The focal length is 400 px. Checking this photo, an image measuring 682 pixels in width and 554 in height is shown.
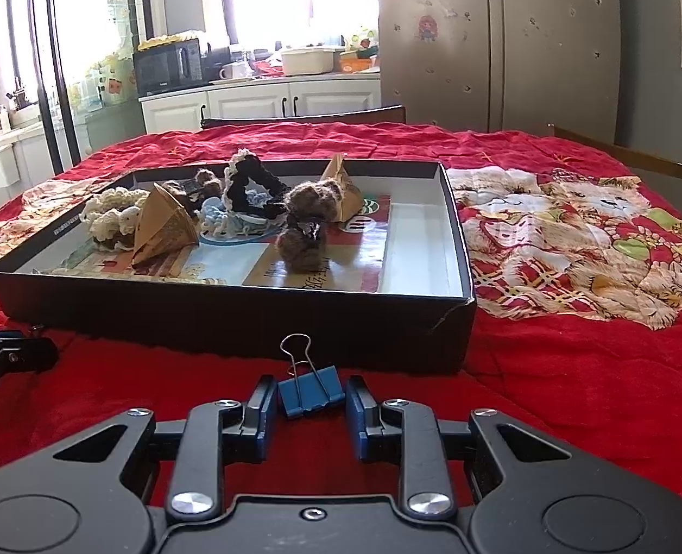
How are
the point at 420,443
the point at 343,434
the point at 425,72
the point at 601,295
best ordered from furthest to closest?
1. the point at 425,72
2. the point at 601,295
3. the point at 343,434
4. the point at 420,443

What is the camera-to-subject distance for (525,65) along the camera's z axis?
3.904 feet

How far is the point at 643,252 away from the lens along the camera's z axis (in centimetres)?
27.6

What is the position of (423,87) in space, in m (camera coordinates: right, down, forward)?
(0.305, -0.684, 1.331)

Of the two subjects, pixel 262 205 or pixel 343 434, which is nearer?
pixel 343 434

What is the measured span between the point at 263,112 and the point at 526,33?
1.274 meters

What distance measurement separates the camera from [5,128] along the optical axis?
249.0cm

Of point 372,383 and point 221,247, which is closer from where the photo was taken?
point 372,383

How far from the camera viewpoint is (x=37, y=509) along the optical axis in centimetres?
4.1

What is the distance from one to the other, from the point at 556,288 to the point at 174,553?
26.2cm

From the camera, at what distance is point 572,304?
222 millimetres

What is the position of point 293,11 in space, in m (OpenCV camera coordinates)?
(-0.249, -1.554, 1.990)

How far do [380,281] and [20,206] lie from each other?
1.798 feet

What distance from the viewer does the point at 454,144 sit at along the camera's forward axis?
55.3 cm

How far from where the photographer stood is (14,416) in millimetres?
152

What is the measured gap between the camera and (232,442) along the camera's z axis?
0.286 feet

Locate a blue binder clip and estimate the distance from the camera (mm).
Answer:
[313, 391], 132 mm

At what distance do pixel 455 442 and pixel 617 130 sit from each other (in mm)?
1701
